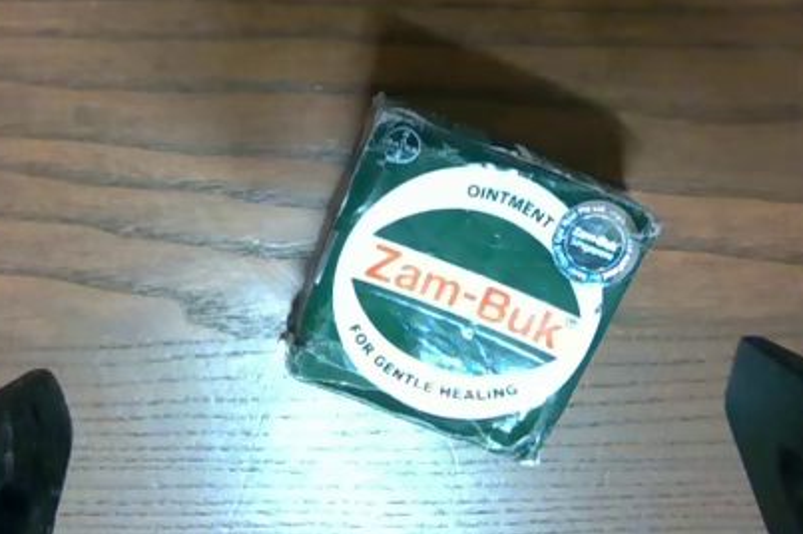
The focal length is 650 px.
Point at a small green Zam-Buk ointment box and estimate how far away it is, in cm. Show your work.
Position in the image: (471, 301)
Edge pixels: (418, 422), (522, 148)
Size in the image = √((522 − 418)² + (422 − 148)²) = 293 px
Physical size ≈ 6.3 cm
Distance from the camera = focal length × physical size / size in the image = 650 × 6.3 / 293 = 14.0 cm
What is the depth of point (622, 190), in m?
0.15
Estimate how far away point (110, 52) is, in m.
0.15
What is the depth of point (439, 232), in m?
0.13
